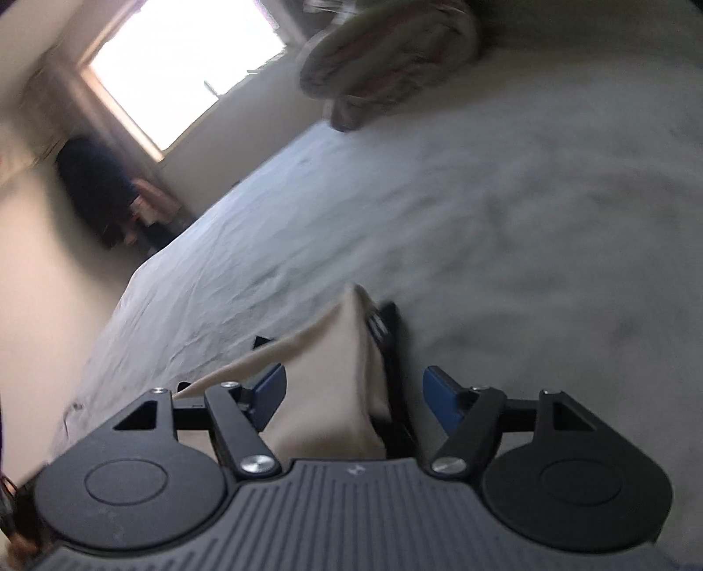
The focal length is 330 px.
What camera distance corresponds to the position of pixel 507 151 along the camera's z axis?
300mm

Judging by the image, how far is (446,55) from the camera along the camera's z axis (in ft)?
2.057

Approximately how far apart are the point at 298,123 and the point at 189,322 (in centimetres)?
198.7

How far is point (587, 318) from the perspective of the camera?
14.9cm

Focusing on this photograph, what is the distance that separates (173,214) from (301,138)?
1552mm

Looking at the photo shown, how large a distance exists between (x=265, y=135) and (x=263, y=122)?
0.096m

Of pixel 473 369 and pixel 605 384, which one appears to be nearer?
pixel 605 384

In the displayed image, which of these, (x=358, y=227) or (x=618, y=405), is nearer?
(x=618, y=405)

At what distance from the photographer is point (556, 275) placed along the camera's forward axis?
0.593 ft

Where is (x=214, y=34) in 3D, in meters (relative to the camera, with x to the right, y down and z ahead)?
(-1.012, -1.876, 1.663)

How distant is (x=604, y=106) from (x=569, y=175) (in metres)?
0.143

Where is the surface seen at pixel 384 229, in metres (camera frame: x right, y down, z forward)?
(0.032, -0.066, 0.337)

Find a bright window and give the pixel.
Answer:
(184, 74)

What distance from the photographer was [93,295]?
68.91 inches

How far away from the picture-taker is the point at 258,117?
1996 mm

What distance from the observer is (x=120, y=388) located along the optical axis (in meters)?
0.523

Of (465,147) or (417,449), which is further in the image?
(465,147)

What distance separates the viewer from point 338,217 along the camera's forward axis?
0.425 metres

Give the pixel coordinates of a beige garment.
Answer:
[325, 387]
